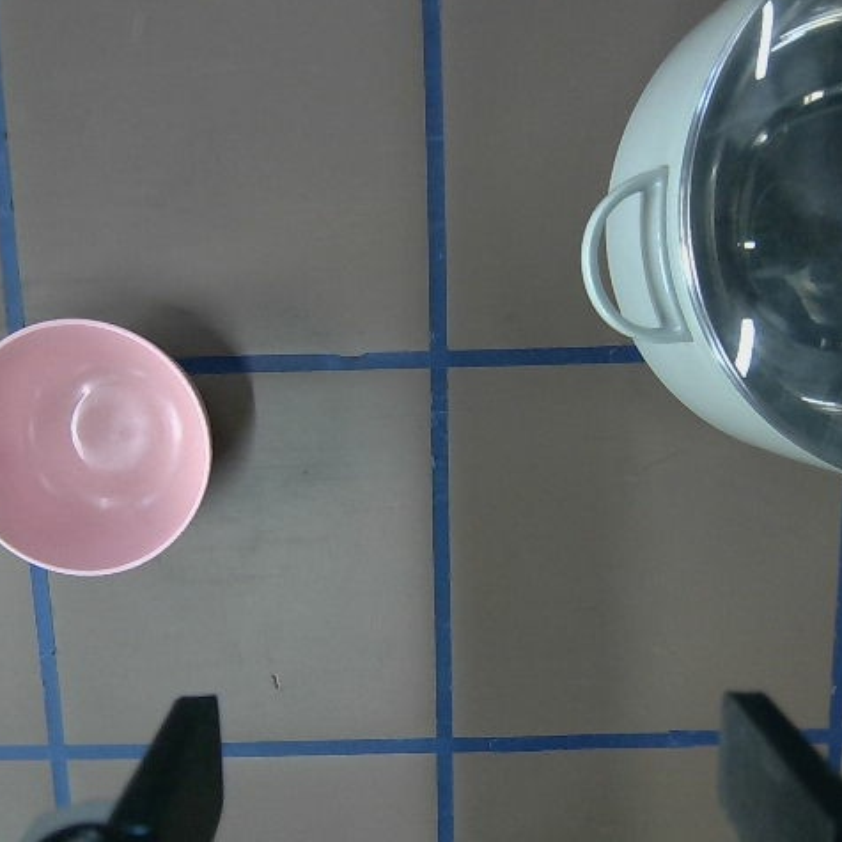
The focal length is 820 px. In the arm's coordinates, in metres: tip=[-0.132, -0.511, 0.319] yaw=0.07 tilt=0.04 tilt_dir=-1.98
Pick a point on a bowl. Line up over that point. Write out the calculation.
Bowl: pixel (80, 426)
Where the gripper would land: (433, 441)
Offset right in the picture ≈ -0.202 m
Offset up in the picture ≈ 0.012 m
Picture right, in the arm's axes = (cos(yaw), sin(yaw)) = (cos(0.07), sin(0.07)) = (0.998, 0.070)
Picture up, in the arm's axes = (-sin(yaw), cos(yaw)) = (-0.070, 0.998)
Move = offset right × picture right + offset up × picture up = -0.202 × (0.998, 0.070) + 0.012 × (-0.070, 0.998) = (-0.202, -0.002) m
New position = tip + move = (-0.132, -0.511) + (-0.202, -0.002) = (-0.334, -0.513) m
Length of the move = √((-0.202)² + (-0.002)²) = 0.202 m
Lined up before the move (within 0.02 m)? 0.202 ≥ 0.02, so no
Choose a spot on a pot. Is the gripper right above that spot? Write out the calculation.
Pot: pixel (780, 213)
Where the gripper would land: (433, 441)
Offset right in the picture ≈ 0.174 m
Offset up in the picture ≈ 0.121 m
Picture right, in the arm's axes = (cos(yaw), sin(yaw)) = (cos(0.07), sin(0.07)) = (0.998, 0.070)
Picture up, in the arm's axes = (-sin(yaw), cos(yaw)) = (-0.070, 0.998)
Move = offset right × picture right + offset up × picture up = 0.174 × (0.998, 0.070) + 0.121 × (-0.070, 0.998) = (0.165, 0.133) m
New position = tip + move = (-0.132, -0.511) + (0.165, 0.133) = (0.033, -0.378) m
Length of the move = √(0.165² + 0.133²) = 0.212 m
Lined up (within 0.02 m)? 0.212 ≥ 0.02, so no
